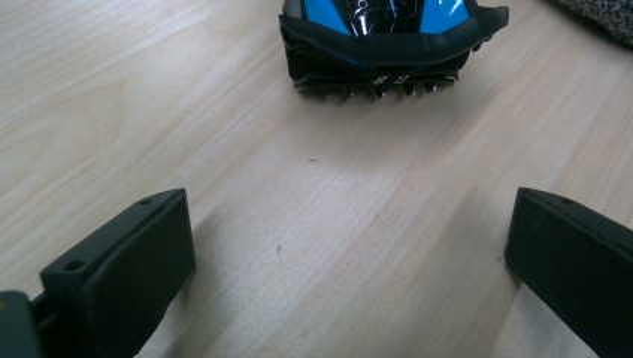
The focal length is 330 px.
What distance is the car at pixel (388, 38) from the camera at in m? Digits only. 0.095
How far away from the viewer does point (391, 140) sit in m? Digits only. 0.117
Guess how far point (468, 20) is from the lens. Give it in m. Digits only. 0.092
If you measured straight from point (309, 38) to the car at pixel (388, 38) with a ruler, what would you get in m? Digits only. 0.024
